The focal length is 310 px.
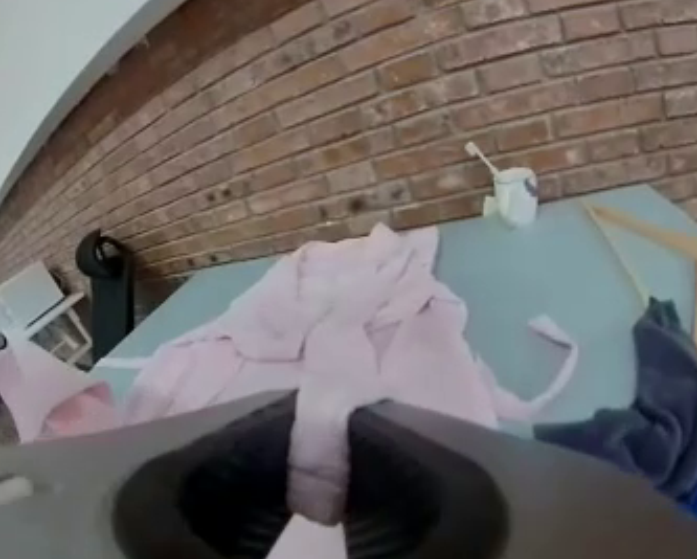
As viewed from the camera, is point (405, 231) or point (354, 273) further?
point (405, 231)

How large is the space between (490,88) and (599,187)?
0.302 metres

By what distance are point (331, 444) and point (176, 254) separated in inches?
41.70

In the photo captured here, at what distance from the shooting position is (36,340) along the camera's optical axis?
1.219 m

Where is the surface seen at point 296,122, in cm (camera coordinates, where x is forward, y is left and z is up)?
(63.3, 11.3, 34.4)

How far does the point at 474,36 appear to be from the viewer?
17.97 inches

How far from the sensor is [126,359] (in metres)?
0.614

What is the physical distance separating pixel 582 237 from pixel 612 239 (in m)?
0.048

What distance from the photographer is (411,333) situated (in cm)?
40.3

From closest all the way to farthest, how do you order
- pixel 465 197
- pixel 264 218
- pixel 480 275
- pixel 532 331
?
pixel 532 331 → pixel 480 275 → pixel 465 197 → pixel 264 218

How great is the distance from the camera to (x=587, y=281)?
382 mm

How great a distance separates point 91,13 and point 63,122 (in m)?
0.581

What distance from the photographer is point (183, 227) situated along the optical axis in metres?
0.902

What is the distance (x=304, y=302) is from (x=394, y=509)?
1.666 ft

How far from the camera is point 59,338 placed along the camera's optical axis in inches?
52.37

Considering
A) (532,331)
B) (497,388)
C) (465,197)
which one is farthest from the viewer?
(465,197)

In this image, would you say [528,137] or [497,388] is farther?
[528,137]

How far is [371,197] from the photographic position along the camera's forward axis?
2.265 ft

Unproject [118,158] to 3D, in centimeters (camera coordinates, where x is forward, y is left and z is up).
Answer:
(82.2, 74.6, 37.9)

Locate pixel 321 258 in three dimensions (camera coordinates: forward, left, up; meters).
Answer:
(0.700, 0.060, 0.046)

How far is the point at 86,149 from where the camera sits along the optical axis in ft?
2.758

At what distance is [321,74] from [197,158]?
1.347ft

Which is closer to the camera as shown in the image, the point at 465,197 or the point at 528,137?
the point at 528,137
